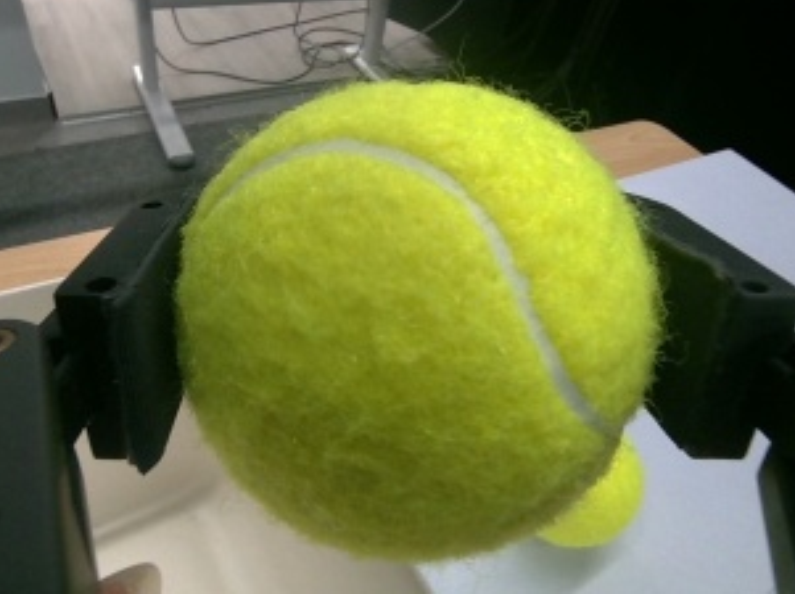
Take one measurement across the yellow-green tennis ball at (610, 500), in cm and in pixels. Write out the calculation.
Real size ≈ 4.9 cm
Opposite edges: (567, 546), (640, 469)
Apparent size = sqrt((640 - 567)^2 + (546 - 469)^2) = 106 px
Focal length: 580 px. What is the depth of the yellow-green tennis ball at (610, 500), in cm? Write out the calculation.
Depth = focal length * real size / apparent size = 580 * 4.9 / 106 = 26.8 cm
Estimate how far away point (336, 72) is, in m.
2.140
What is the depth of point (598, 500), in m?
0.254
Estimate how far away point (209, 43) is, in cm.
213.3
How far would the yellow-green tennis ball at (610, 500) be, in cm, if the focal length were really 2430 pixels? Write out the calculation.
Depth = focal length * real size / apparent size = 2430 * 4.9 / 106 = 112.3 cm
